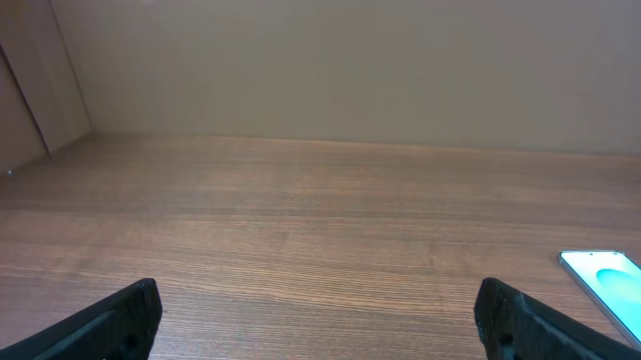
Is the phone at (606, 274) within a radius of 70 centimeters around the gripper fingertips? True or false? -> True
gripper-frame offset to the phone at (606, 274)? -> Right 29.2 centimeters, down 15.8 centimeters, forward 18.2 centimeters
